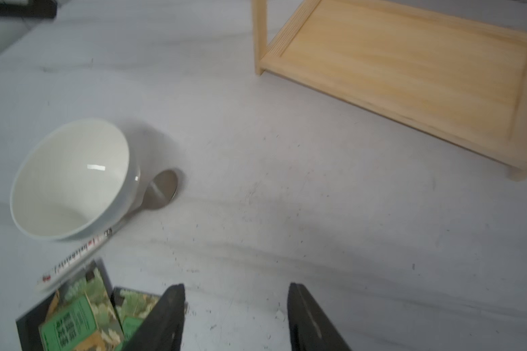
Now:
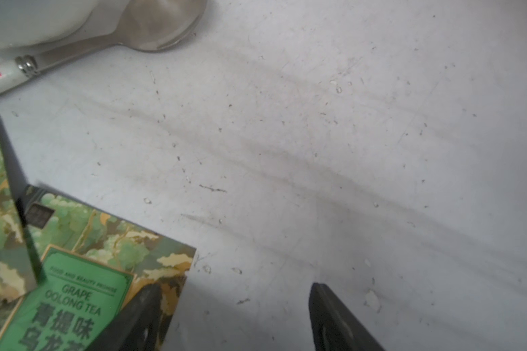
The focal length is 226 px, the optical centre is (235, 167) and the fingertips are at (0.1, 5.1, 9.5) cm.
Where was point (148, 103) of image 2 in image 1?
[159, 234]
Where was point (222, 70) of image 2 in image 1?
[191, 208]
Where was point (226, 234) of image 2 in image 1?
[201, 293]
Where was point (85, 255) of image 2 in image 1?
[138, 316]
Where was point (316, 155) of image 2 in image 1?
[242, 241]
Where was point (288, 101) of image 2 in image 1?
[225, 216]
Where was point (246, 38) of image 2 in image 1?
[201, 188]
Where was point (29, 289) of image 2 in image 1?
[121, 339]
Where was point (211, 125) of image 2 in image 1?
[189, 238]
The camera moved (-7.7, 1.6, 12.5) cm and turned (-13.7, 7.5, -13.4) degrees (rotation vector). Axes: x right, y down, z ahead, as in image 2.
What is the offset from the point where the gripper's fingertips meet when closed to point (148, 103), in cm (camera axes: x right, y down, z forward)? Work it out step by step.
Same point in image 1: (159, 234)
Lens distortion: small, but non-square pixels can throw off triangulation
Depth by eye ≈ 11.6 cm
Right of the camera ≈ -4.4 cm
Down from the camera ≈ -3.1 cm
Offset = (right, down, depth) − fingertips = (-4.4, -3.1, 11.6) − (0.1, 5.1, 9.5) = (-4.5, -8.2, 2.1) cm
Would closing now pinch that exact spot? no
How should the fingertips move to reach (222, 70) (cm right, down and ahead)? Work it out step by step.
Same point in image 1: (191, 208)
Lens distortion: small, but non-square pixels can throw off triangulation
Depth by eye ≈ 12.4 cm
Right of the camera ≈ -0.7 cm
Down from the camera ≈ -5.0 cm
Offset = (right, down, depth) − fingertips = (-0.7, -5.0, 12.4) − (0.1, 5.1, 9.5) = (-0.8, -10.1, 2.9) cm
Would closing now pinch that exact spot? no
